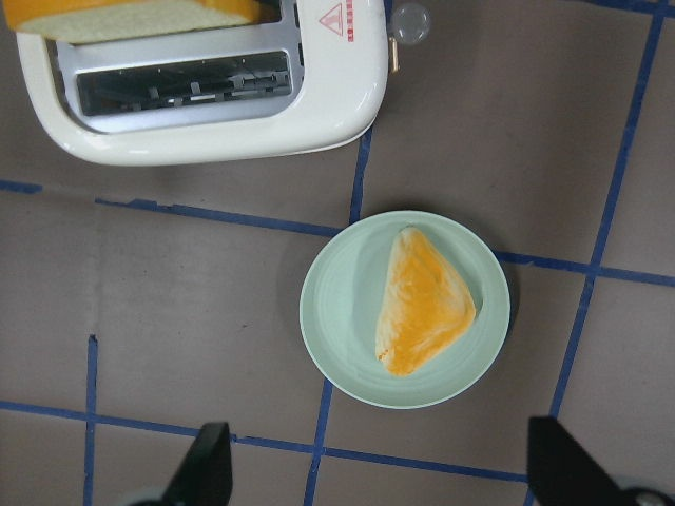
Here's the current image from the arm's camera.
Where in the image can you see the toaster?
211,105
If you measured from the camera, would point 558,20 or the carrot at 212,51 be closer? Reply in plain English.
No carrot in view, so I can't say.
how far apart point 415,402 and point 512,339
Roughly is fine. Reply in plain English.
116 millimeters or so.
